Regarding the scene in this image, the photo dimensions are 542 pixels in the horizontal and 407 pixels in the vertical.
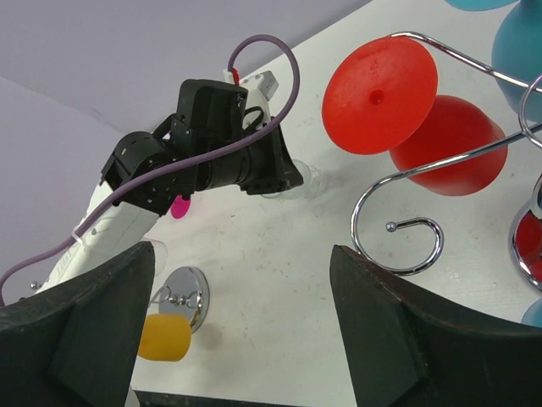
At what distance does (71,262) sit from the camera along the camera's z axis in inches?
14.55

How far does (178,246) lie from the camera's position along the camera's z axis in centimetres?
86.3

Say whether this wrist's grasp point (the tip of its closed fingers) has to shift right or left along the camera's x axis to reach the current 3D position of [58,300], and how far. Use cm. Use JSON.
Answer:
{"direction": "left", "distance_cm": 3.7}

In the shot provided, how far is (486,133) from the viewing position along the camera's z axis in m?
0.289

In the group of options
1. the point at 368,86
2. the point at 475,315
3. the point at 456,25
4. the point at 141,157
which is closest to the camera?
the point at 475,315

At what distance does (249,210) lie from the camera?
0.750 m

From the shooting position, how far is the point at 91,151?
993mm

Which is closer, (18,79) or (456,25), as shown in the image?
(456,25)

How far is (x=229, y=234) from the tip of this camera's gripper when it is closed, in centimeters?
62.3

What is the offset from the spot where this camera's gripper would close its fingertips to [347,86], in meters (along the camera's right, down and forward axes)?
(0.063, -0.096, 0.099)

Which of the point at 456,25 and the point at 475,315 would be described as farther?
the point at 456,25

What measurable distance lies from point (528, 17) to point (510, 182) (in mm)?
283

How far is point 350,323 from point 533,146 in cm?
47.9

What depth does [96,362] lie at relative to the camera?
8.9 centimetres

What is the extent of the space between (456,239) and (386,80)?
340 millimetres

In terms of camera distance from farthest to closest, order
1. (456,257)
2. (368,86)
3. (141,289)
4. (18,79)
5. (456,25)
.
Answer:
(18,79) → (456,25) → (456,257) → (368,86) → (141,289)

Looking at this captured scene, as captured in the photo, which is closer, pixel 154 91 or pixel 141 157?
pixel 141 157

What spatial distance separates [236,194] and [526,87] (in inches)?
24.58

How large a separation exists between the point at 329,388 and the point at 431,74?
1.559 feet

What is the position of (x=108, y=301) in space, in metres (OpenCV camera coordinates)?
(-0.044, 0.027, 0.097)

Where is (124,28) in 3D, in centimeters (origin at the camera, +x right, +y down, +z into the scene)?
(-30.7, -36.6, 74.5)

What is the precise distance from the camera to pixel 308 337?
0.586m

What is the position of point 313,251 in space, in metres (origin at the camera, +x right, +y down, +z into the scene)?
(0.071, 0.081, 0.628)

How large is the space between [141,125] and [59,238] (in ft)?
1.332

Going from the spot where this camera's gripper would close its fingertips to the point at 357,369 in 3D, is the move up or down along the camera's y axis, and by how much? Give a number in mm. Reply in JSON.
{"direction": "down", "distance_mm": 33}

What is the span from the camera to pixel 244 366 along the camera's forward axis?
645mm

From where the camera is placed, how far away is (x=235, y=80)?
460 millimetres
